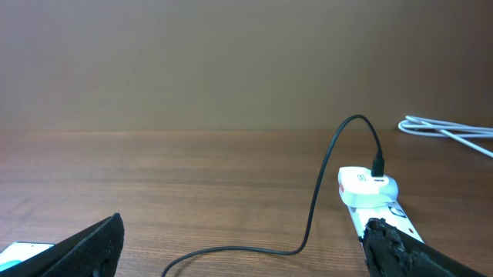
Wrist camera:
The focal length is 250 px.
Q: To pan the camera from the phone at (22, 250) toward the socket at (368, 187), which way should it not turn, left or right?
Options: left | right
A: left
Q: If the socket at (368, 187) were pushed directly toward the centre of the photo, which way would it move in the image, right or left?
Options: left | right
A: left
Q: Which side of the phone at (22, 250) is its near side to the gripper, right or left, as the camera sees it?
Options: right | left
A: right
